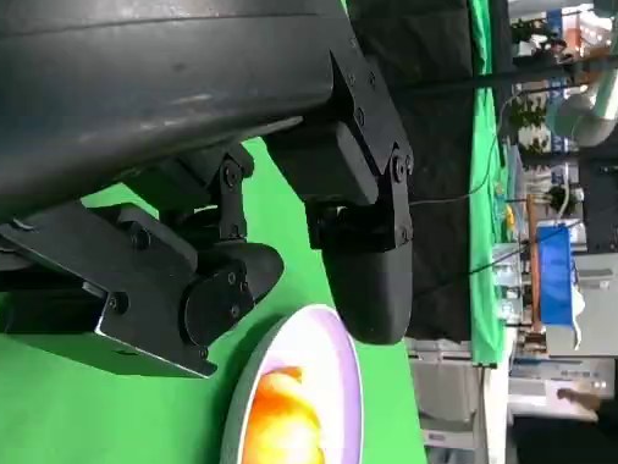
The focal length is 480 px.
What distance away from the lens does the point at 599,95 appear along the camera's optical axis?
1.387 meters

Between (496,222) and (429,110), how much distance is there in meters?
0.367

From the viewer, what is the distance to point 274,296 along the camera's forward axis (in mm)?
348

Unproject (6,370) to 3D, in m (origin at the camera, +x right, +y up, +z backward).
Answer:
(-0.105, -0.049, -0.174)

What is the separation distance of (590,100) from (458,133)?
85.8 centimetres

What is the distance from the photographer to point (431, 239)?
1036mm

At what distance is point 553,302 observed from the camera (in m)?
1.101

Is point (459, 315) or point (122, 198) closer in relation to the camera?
point (122, 198)

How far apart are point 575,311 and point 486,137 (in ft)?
1.657

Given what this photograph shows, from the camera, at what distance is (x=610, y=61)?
2.484 feet

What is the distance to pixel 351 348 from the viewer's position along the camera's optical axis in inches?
16.22

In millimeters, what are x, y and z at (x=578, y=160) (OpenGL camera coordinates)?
(1357, 363, -2331)

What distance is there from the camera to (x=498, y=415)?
143.4cm

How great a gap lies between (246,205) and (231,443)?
14.7cm

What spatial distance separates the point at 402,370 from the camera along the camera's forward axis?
25.62 inches

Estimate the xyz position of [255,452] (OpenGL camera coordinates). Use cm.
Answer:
(-2.9, -12.2, -26.6)

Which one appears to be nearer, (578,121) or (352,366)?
(352,366)

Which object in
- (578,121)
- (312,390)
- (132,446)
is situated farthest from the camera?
(578,121)

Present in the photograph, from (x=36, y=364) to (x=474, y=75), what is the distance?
847 mm

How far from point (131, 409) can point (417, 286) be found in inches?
37.07

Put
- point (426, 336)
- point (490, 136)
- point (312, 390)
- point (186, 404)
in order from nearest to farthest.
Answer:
point (186, 404) < point (312, 390) < point (490, 136) < point (426, 336)

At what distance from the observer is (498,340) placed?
43.61 inches

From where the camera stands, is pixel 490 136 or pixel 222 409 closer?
pixel 222 409
